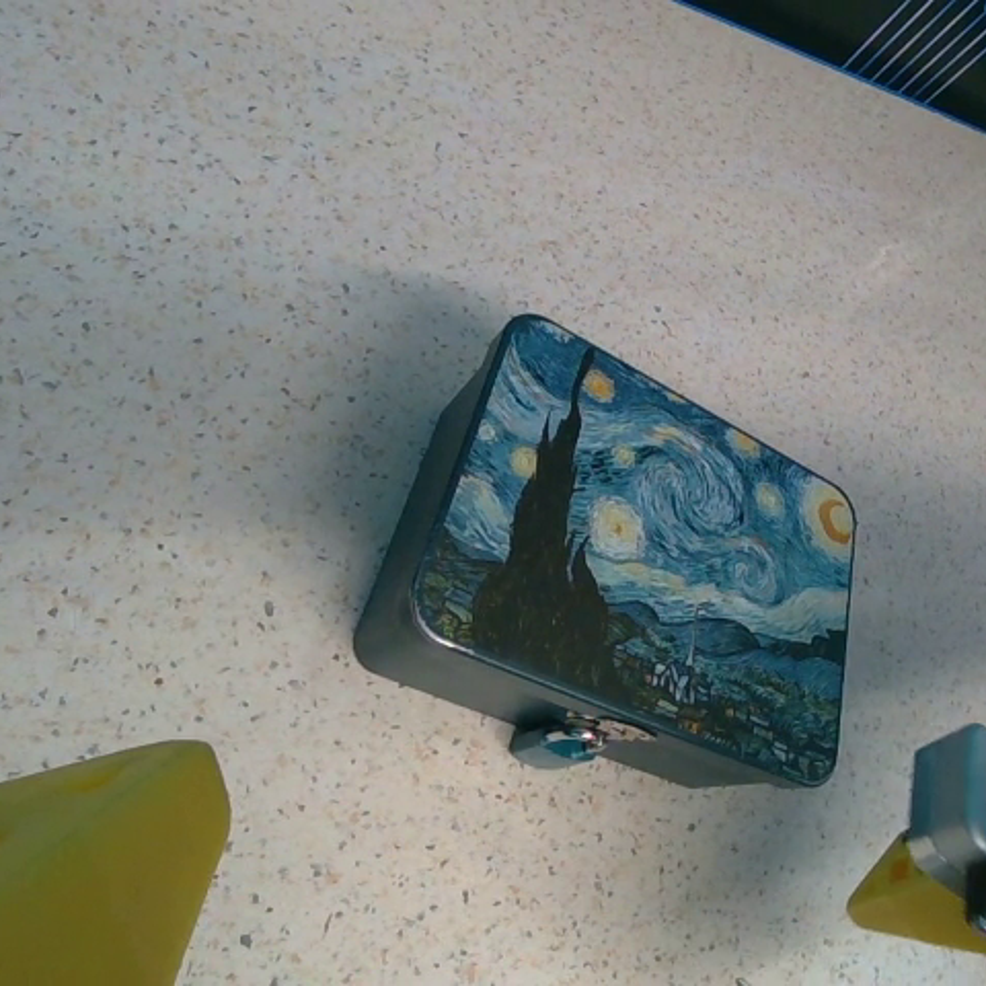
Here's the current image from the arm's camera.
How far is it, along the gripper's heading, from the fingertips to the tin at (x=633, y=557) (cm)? Roughly 17.2 cm.
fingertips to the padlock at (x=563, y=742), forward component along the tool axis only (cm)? 15.4 cm along the approach axis.
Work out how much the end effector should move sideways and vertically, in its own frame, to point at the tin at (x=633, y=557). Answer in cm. Move the gripper 0.7 cm right and 7.5 cm down.
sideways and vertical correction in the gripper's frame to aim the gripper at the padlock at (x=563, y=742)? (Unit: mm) It's 18 mm left and 144 mm down.
